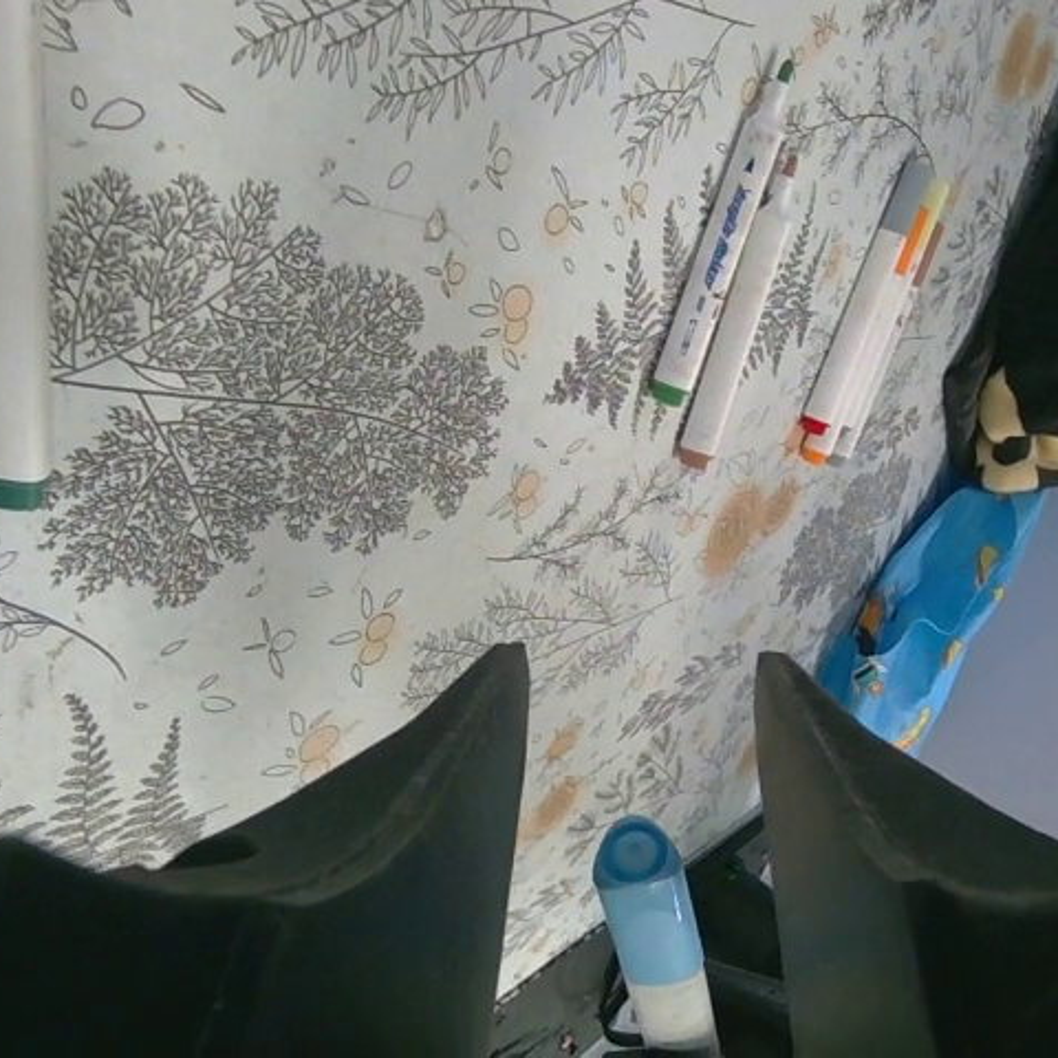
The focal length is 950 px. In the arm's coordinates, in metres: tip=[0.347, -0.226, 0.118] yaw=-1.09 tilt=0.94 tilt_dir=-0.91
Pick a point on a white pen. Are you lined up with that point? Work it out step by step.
White pen: at (761, 137)
Spot straight below the gripper: (231, 423)
Offset right in the picture ≈ 0.184 m
Offset up in the picture ≈ 0.011 m
Picture right, in the arm's axes = (cos(yaw), sin(yaw)) = (cos(-1.09), sin(-1.09)) = (0.462, -0.887)
Picture up, in the arm's axes = (-sin(yaw), cos(yaw)) = (0.887, 0.462)
Move = offset right × picture right + offset up × picture up = 0.184 × (0.462, -0.887) + 0.011 × (0.887, 0.462) = (0.095, -0.158) m
New position = tip + move = (0.347, -0.226) + (0.095, -0.158) = (0.442, -0.384) m
Distance to move = √(0.095² + (-0.158)²) = 0.184 m
Lined up (within 0.02 m)? 0.184 ≥ 0.02, so no
